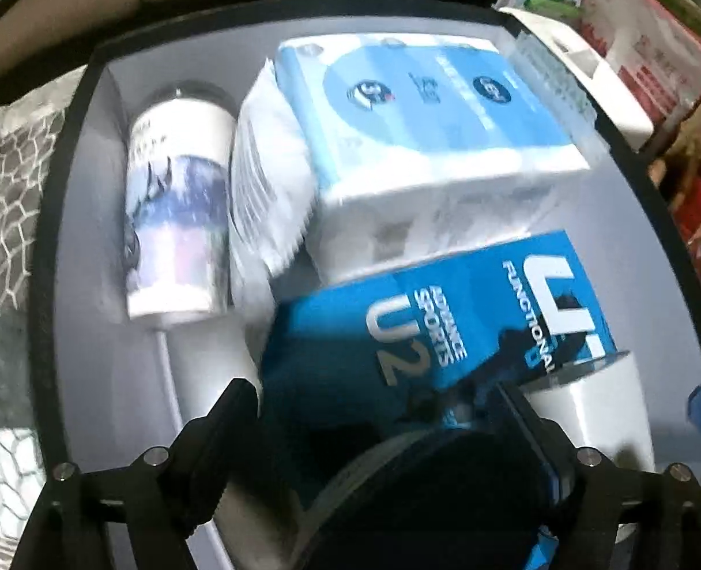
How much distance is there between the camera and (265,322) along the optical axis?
0.383 ft

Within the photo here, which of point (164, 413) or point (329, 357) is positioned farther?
point (164, 413)

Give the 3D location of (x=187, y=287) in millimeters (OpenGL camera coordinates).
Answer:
(-75, -1, -151)

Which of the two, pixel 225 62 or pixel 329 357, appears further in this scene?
pixel 225 62

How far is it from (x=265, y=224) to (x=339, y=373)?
6.9 centimetres

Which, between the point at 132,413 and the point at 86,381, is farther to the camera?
the point at 132,413

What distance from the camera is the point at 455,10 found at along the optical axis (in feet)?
0.59

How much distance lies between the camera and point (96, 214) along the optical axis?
138 mm

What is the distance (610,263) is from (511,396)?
13.1 cm

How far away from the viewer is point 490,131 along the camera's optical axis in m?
0.16

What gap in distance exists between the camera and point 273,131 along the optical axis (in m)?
0.12

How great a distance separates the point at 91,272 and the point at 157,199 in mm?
49

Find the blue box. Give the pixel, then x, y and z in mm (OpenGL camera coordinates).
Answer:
(449, 322), at (43, -16, -150)

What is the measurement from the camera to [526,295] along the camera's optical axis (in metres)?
0.16

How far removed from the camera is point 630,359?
0.10 m

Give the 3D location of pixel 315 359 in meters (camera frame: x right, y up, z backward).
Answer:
(-0.014, -0.030, -0.140)

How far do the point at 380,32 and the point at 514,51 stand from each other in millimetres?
95

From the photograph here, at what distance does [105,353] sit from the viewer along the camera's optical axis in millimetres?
124
